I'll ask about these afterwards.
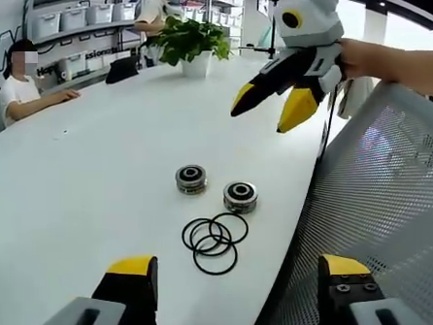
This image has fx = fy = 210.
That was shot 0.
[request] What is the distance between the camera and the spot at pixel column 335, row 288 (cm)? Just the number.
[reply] 6.4
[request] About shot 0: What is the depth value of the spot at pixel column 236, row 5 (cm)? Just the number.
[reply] 366.3
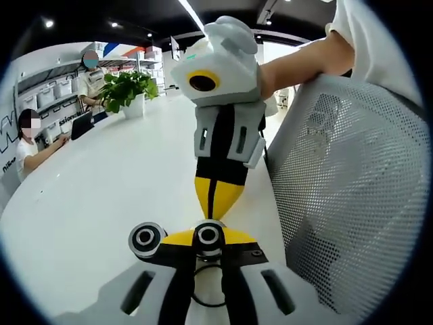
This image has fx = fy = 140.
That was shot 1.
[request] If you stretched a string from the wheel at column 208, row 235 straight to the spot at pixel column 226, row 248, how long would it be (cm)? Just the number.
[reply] 4.0
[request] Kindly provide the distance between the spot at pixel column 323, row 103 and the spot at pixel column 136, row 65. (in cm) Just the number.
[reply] 400.8
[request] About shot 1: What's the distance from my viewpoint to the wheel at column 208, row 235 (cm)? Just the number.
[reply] 11.9
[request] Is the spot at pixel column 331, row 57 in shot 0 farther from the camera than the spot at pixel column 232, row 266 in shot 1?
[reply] yes
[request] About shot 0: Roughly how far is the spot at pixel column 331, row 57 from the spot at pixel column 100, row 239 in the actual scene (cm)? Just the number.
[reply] 33.2
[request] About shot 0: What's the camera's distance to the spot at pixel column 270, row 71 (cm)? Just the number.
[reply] 23.3
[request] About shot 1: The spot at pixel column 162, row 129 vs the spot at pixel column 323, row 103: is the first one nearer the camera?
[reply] no
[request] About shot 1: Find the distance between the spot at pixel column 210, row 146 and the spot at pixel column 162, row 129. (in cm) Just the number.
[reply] 35.7
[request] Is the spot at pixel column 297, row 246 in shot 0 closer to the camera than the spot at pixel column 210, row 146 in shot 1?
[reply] no
